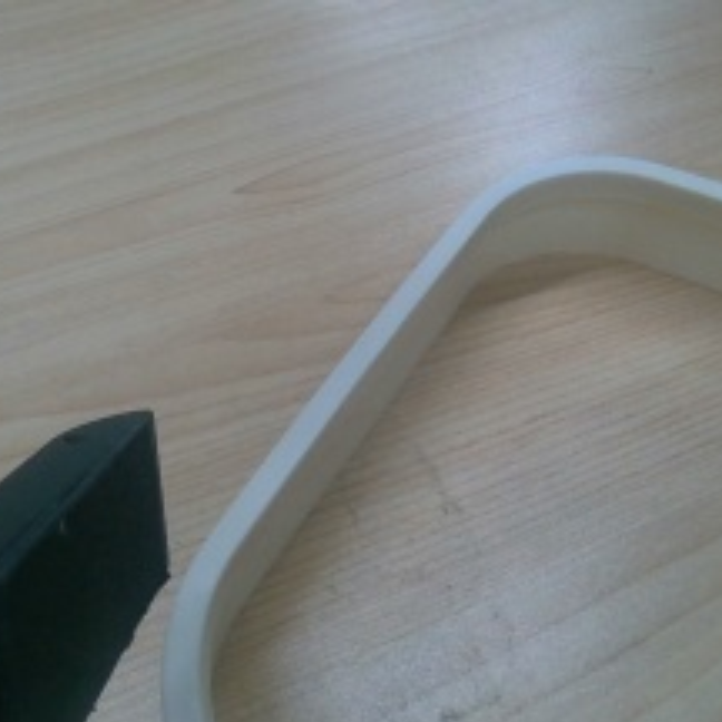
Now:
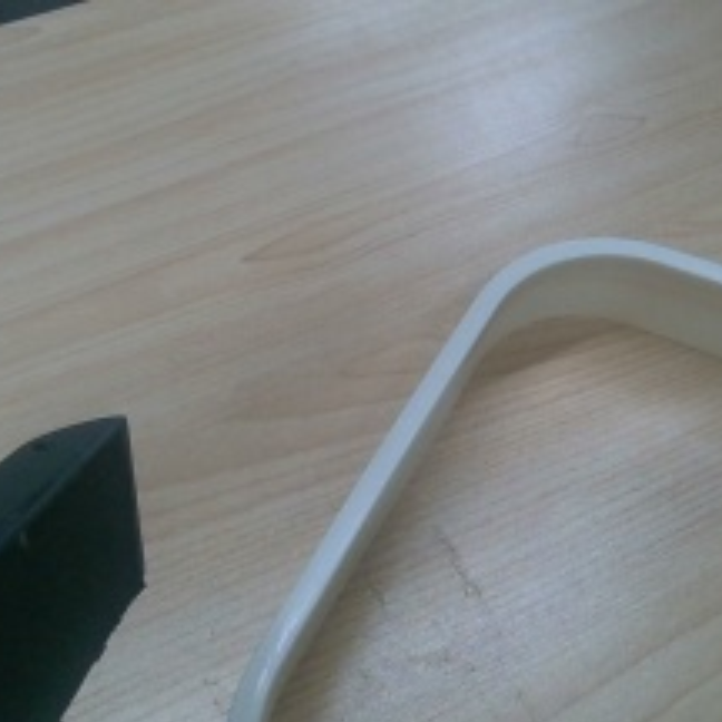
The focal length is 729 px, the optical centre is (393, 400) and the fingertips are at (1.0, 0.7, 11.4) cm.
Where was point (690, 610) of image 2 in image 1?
[682, 535]
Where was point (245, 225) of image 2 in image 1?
[239, 160]
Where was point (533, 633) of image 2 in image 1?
[514, 553]
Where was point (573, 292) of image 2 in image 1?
[567, 222]
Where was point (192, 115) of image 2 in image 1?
[193, 60]
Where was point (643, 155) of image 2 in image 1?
[649, 103]
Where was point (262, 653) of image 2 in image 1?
[204, 561]
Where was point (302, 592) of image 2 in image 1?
[249, 501]
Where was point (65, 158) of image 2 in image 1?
[62, 97]
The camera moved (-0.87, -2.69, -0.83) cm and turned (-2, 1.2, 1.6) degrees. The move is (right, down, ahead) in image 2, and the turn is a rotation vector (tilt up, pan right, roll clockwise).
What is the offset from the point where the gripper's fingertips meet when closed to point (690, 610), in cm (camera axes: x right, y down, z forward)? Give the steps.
In image 1: (682, 535)
Lens distortion: small
With the camera's turn undone = (682, 535) rotated by (2, -1.2, -1.6) degrees = (666, 500)
Disparity in y = 500 − 610 = -110 px
Pixels from centre = 500 − 400 = 100 px
Depth = (focal length × move down − pixels from centre × move ahead) / disparity = (729 × (-2.69) − 100 × (-0.83)) / (-110) = (-1961.01 − (-83)) / (-110) = -1878.01 / (-110) = 17.1 cm
Right of the camera = (x − centre x) × depth / focal length = (690 − 393) × 17.1 / 729 = 7.0 cm
Down from the camera = (y − centre y) × depth / focal length = (610 − 400) × 17.1 / 729 = 4.9 cm
From the fingertips = (right, down, depth) − fingertips = (7.0, 4.9, 17.1) − (1.0, 0.7, 11.4) = (6.0, 4.2, 5.7) cm
Between the fingers? no
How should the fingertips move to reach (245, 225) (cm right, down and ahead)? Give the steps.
In image 1: (239, 160)
Lens distortion: small
With the camera's turn undone = (239, 160) rotated by (2, -1.2, -1.6) degrees = (214, 135)
Disparity in y = 135 − 225 = -90 px
Pixels from centre = 135 − 400 = -265 px
Depth = (focal length × move down − pixels from centre × move ahead) / disparity = (729 × (-2.69) − (-265) × (-0.83)) / (-90) = (-1961.01 − 219.95) / (-90) = -2180.96 / (-90) = 24.2 cm
Right of the camera = (x − centre x) × depth / focal length = (245 − 393) × 24.2 / 729 = -4.9 cm
Down from the camera = (y − centre y) × depth / focal length = (225 − 400) × 24.2 / 729 = -5.8 cm
From the fingertips = (right, down, depth) − fingertips = (-4.9, -5.8, 24.2) − (1.0, 0.7, 11.4) = (-5.9, -6.5, 12.8) cm
Between the fingers? no
